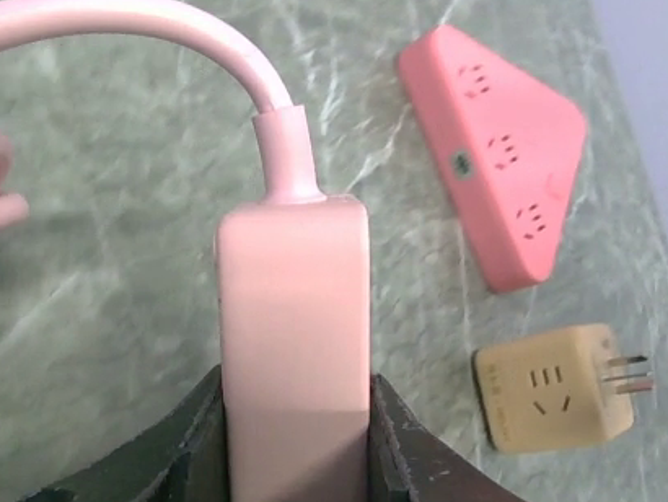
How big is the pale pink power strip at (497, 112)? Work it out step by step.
Actual span ≈ 13.3 cm
Endpoints: (464, 33), (556, 252)
Span in pixels = √((556 - 464)² + (252 - 33)²) = 238 px
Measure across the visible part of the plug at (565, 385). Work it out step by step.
Actual span ≈ 5.5 cm
Endpoints: (552, 332), (580, 446)
Span in pixels = √((580 - 552)² + (446 - 332)²) = 117 px
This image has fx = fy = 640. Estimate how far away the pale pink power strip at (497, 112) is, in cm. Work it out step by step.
Distance = focal length · actual span / span in pixels = 640 · 13.3 / 238 = 35.8 cm
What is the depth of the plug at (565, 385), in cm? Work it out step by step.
Distance = focal length · actual span / span in pixels = 640 · 5.5 / 117 = 30.1 cm
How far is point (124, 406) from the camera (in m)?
0.196
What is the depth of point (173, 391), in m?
0.210
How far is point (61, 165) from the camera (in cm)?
20.0
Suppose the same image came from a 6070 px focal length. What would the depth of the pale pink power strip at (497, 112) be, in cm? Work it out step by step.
Distance = focal length · actual span / span in pixels = 6070 · 13.3 / 238 = 339.2 cm
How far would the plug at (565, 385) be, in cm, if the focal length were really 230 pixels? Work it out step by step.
Distance = focal length · actual span / span in pixels = 230 · 5.5 / 117 = 10.8 cm
